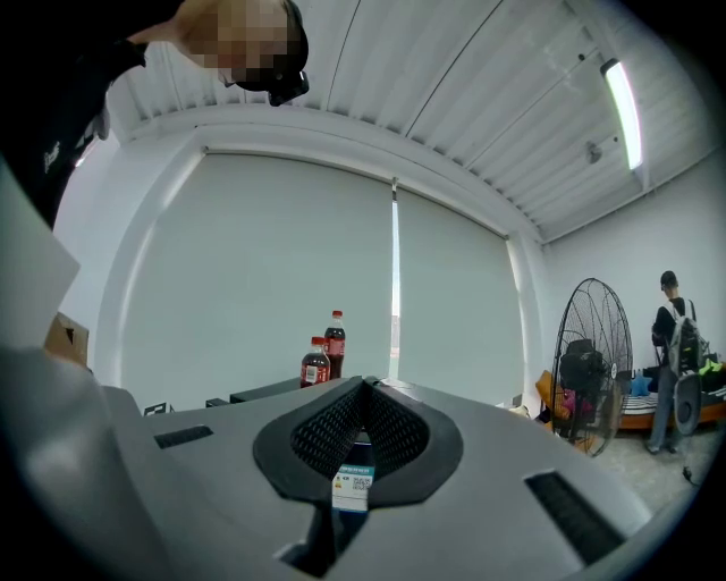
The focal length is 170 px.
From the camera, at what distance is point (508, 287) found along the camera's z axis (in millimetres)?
1615

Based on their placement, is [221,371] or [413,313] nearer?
[221,371]

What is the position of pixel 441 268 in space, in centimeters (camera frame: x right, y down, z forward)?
(61.4, -19.9, 129.0)

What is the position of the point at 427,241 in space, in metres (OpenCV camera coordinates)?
(0.504, -0.423, 1.310)

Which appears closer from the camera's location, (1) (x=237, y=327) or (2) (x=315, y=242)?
(1) (x=237, y=327)

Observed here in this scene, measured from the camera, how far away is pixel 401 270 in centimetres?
115.0

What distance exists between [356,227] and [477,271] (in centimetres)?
119.3

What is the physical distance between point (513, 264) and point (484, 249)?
0.598 metres

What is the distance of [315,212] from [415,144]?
3.667 feet

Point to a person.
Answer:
[674,339]

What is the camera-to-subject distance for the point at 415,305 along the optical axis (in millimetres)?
1121

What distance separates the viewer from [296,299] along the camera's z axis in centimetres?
88.5

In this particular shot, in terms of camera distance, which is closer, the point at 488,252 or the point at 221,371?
the point at 221,371

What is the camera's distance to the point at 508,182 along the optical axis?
4.577 feet

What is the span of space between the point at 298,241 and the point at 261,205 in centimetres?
37.0

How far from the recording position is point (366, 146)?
111.6 centimetres

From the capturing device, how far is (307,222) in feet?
3.313

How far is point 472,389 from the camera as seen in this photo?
1.124 meters
